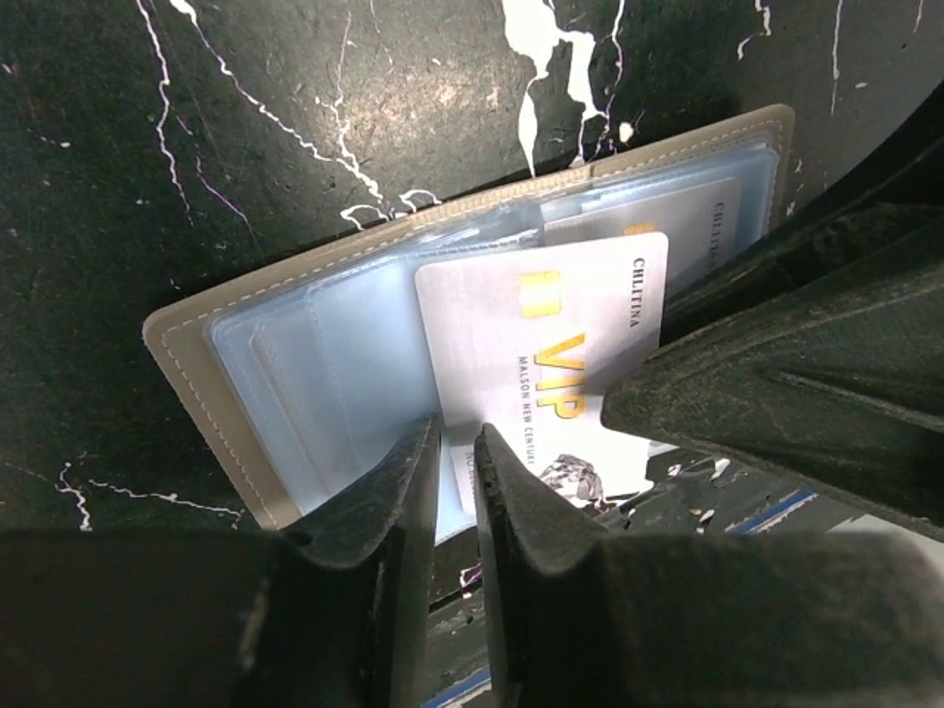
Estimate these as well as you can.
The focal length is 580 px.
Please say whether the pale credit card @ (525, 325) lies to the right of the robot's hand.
yes
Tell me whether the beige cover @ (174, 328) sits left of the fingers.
yes
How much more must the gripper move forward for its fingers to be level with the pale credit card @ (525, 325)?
0.010 m
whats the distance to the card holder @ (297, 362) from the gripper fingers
0.044 m
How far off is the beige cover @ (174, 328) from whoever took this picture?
0.117 m
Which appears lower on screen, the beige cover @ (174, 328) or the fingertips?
the fingertips
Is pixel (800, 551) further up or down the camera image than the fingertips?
down
